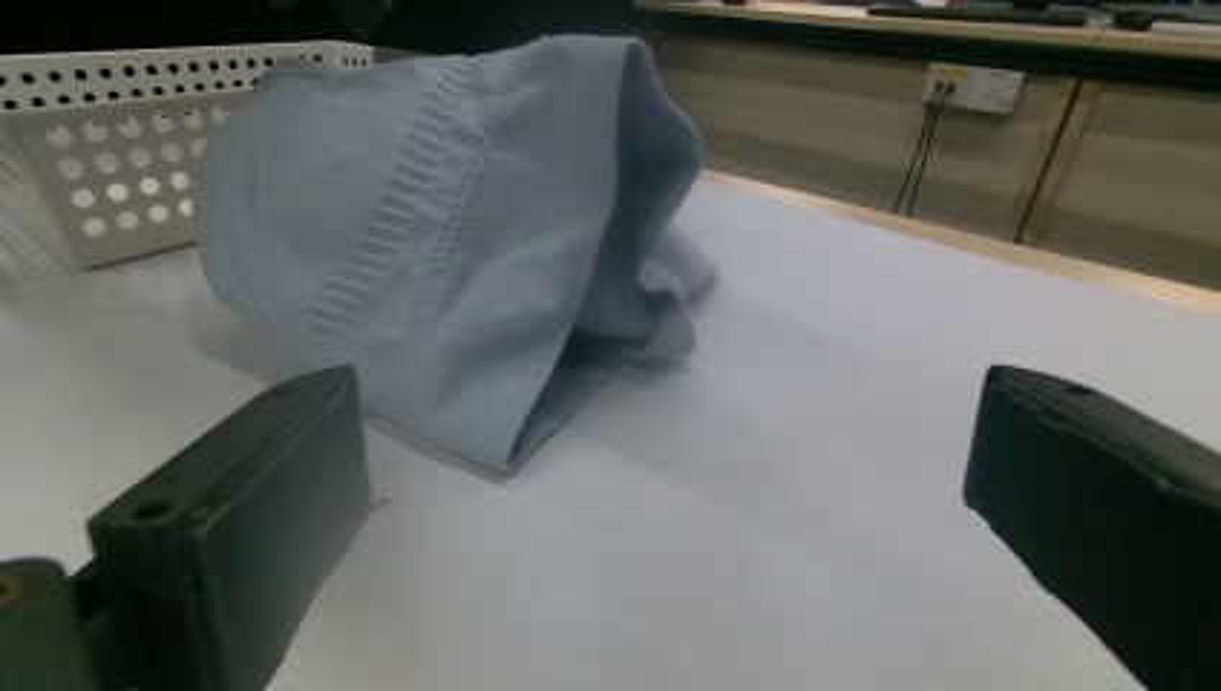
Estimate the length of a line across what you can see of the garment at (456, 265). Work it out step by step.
Actual size ≈ 14.8 cm
Endpoints: (437, 58), (476, 465)
Apparent size = √((476 - 437)² + (465 - 58)²) = 409 px
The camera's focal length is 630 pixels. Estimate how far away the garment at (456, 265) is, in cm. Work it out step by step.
Depth = focal length × actual size / apparent size = 630 × 14.8 / 409 = 22.8 cm
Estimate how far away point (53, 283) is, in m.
0.322
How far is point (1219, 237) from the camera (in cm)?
112.2
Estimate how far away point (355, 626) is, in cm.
16.5
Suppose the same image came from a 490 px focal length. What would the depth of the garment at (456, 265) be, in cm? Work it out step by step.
Depth = focal length × actual size / apparent size = 490 × 14.8 / 409 = 17.7 cm
